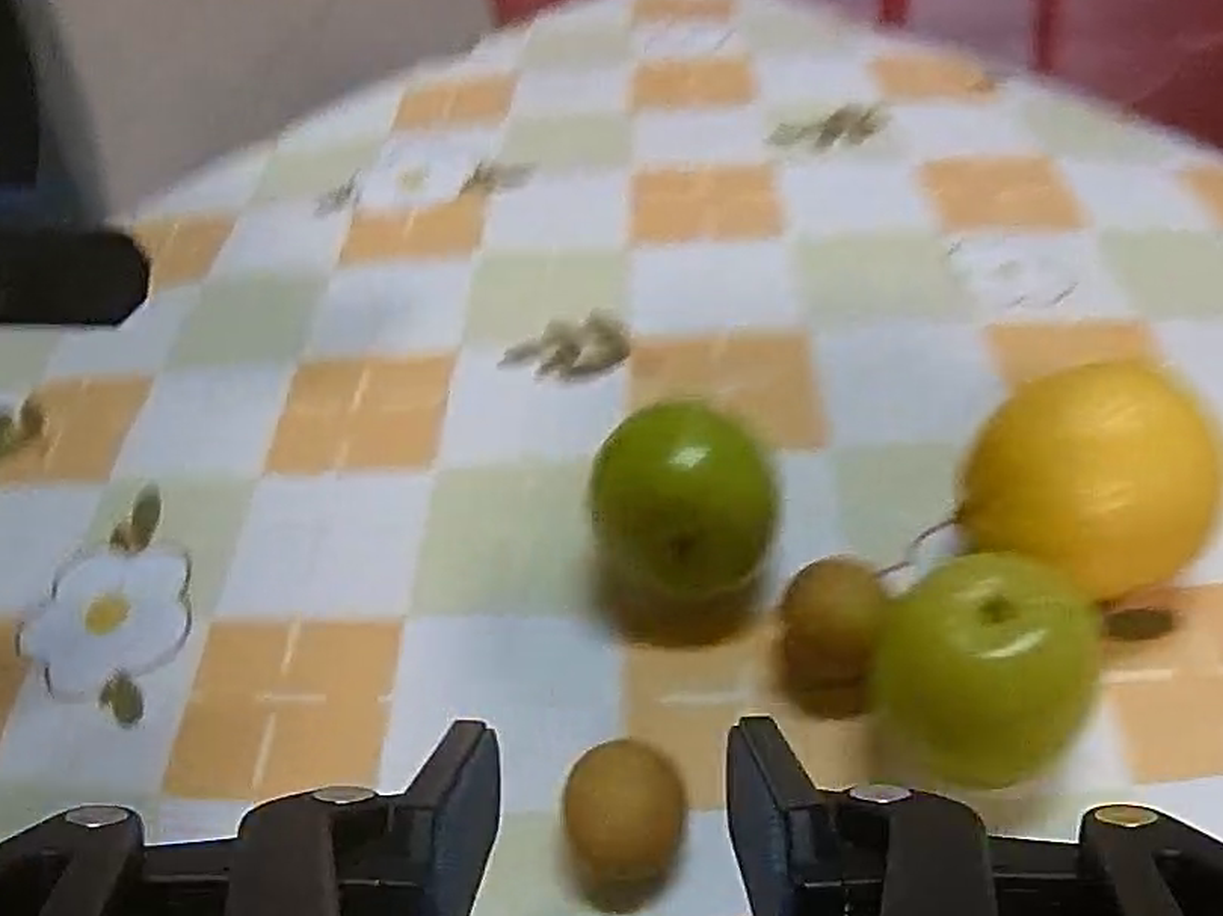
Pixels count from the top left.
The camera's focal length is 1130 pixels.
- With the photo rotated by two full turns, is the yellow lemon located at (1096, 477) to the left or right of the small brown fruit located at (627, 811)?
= right
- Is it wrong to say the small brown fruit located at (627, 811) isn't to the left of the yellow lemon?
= yes
